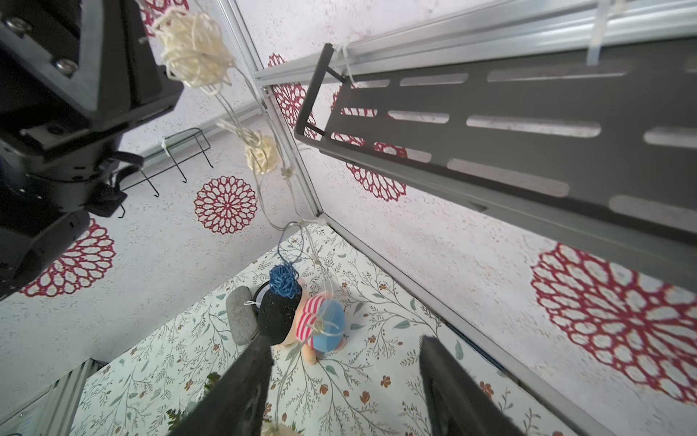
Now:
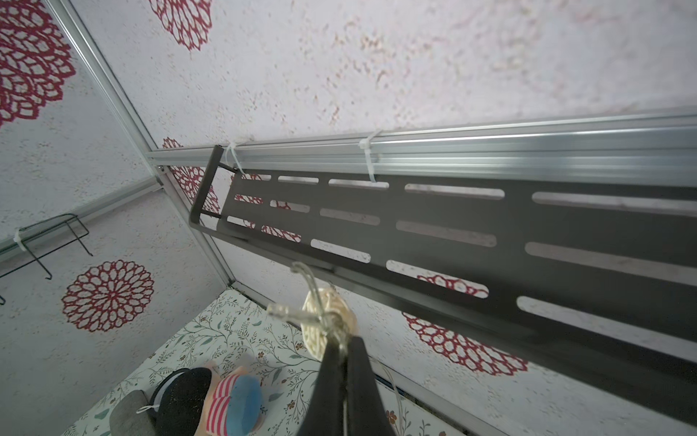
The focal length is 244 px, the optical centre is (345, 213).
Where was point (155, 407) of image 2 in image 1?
[257, 303]
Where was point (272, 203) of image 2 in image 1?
[391, 114]
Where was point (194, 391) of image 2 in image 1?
[287, 301]
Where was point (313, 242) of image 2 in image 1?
[451, 163]
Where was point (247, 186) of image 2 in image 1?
[357, 97]
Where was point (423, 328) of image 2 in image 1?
[561, 309]
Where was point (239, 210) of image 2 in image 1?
[346, 126]
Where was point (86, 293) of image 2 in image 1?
[209, 200]
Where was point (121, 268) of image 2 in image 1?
[233, 183]
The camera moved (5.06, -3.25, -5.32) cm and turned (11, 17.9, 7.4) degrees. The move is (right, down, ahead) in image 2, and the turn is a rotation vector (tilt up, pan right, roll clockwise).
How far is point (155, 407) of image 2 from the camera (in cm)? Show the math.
Same point in image 1: (257, 303)
Lens distortion: small, but non-square pixels can throw off triangulation
Depth: about 48.7 cm
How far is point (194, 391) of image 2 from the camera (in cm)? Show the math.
Same point in image 1: (287, 301)
Lens distortion: small, but non-square pixels can throw off triangulation
Depth: about 43.7 cm
